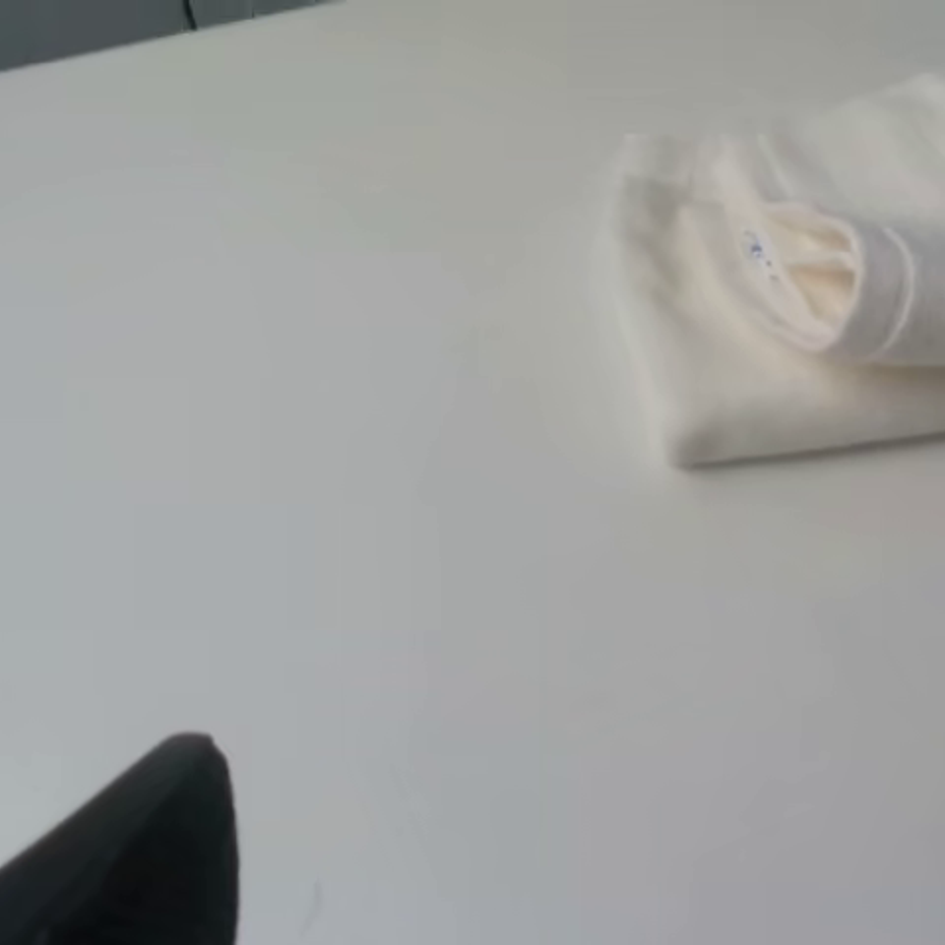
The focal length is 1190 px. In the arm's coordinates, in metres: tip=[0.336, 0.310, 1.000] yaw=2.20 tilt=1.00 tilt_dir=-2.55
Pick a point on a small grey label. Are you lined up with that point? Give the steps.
Small grey label: pixel (753, 245)
Spot straight below the gripper: below the picture
Gap right in the picture ≈ 0.087 m
Gap up in the picture ≈ 0.322 m
Picture right, in the arm's axes = (cos(yaw), sin(yaw)) = (cos(2.20), sin(2.20)) = (-0.589, 0.808)
Picture up, in the arm's axes = (-sin(yaw), cos(yaw)) = (-0.808, -0.589)
Move = gap right × picture right + gap up × picture up = 0.087 × (-0.589, 0.808) + 0.322 × (-0.808, -0.589) = (-0.311, -0.119) m
Target = tip + move = (0.336, 0.310) + (-0.311, -0.119) = (0.025, 0.191) m
Distance to move = √((-0.311)² + (-0.119)²) = 0.333 m
Lined up (within 0.02 m)? 0.333 ≥ 0.02, so no
